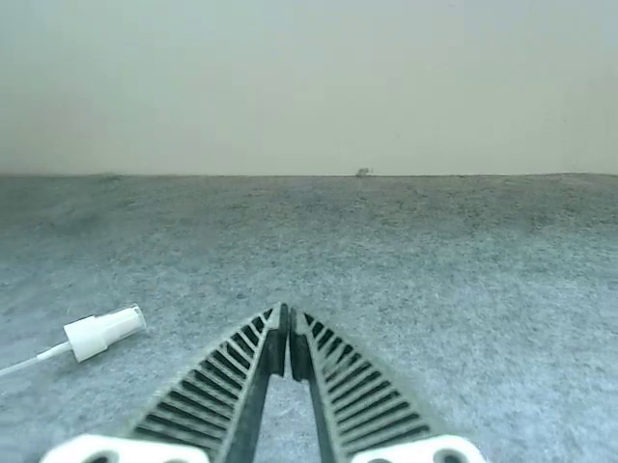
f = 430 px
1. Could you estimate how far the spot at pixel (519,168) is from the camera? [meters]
The depth is 0.428 m.
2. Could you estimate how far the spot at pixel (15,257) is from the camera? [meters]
The depth is 0.342 m.
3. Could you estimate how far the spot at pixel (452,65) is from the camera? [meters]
The depth is 0.379 m.
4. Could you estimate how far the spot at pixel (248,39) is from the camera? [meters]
The depth is 0.378 m.
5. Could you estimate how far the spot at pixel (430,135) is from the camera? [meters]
The depth is 0.416 m.
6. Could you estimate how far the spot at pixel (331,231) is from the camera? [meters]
The depth is 0.358 m.
